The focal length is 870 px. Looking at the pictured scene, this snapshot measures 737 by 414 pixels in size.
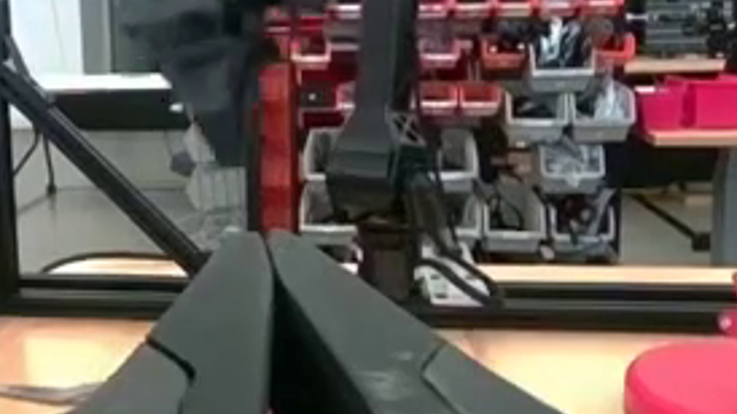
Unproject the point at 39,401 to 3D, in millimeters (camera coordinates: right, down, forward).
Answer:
(-259, 155, 659)

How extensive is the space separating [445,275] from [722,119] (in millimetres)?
2152

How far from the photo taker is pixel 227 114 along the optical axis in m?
0.55

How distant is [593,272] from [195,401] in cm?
93.8

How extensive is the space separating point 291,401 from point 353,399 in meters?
0.02

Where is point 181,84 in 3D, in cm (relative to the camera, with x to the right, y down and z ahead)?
(-11.8, -7.7, 53.3)

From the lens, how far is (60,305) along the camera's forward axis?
0.86m

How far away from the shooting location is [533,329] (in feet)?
2.79

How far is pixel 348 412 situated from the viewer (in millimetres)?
71

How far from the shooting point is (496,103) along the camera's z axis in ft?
8.95

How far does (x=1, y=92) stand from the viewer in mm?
813

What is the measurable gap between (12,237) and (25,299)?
0.07m

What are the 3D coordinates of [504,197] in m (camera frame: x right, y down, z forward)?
(0.409, -0.038, 2.903)

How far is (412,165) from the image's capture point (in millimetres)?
758

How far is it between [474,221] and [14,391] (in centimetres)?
225.8

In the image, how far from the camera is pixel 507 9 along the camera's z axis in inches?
105.88

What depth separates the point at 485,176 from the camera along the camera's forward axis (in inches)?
114.01
